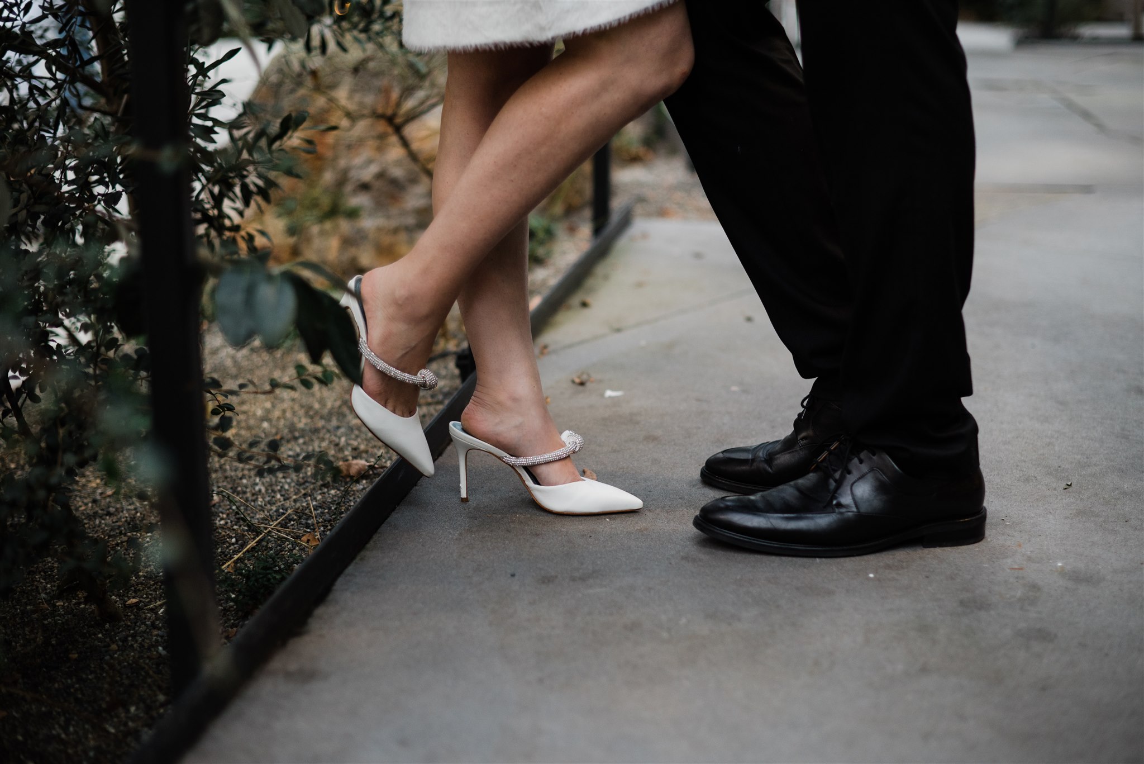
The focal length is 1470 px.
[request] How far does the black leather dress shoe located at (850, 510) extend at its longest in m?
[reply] Estimated 0.29 m.
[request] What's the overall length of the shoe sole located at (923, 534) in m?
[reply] Around 0.29 m long.
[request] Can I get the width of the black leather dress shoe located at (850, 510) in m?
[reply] About 0.12 m.
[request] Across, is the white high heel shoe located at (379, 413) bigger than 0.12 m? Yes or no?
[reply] no
